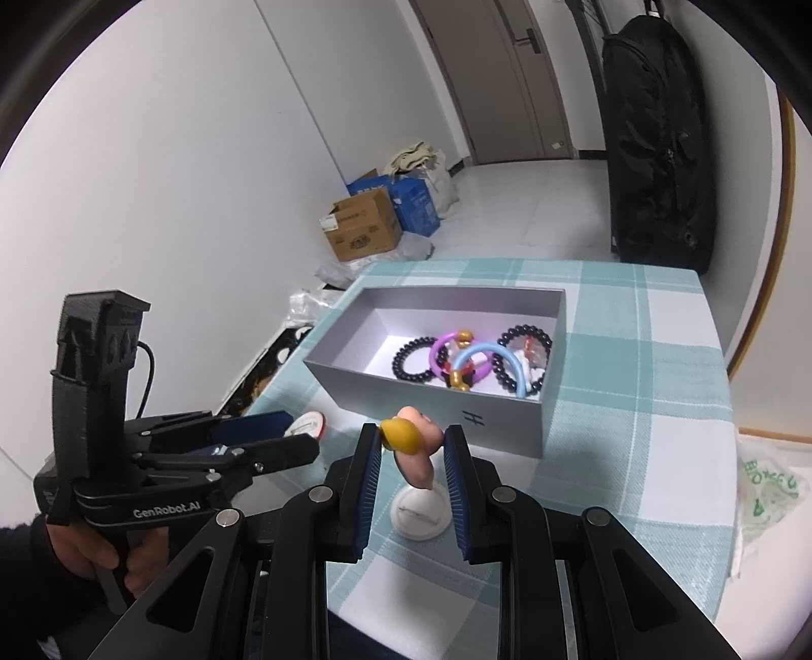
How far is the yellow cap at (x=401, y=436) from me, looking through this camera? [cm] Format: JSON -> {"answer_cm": 11.3}
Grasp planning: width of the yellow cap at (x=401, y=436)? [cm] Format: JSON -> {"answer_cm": 1.7}
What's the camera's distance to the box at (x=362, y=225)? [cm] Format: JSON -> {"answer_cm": 112.7}
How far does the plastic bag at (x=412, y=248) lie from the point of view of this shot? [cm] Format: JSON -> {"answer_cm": 122.1}
